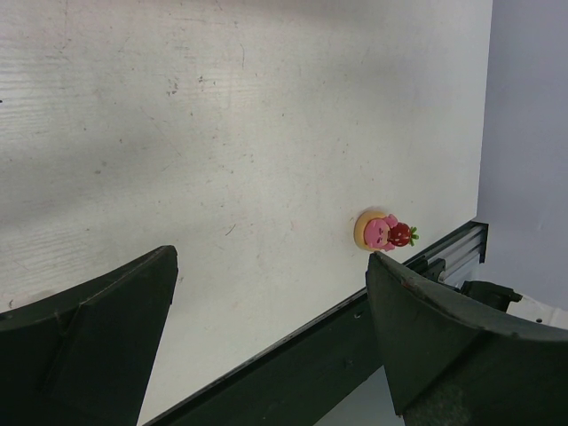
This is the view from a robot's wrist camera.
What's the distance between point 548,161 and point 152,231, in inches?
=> ~28.3 in
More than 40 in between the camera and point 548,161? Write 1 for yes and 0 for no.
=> 0
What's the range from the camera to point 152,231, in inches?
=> ~10.6 in
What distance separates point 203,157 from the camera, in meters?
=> ~0.287 m
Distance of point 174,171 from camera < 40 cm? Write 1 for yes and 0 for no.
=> 1
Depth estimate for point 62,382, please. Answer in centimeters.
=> ~7.4 cm
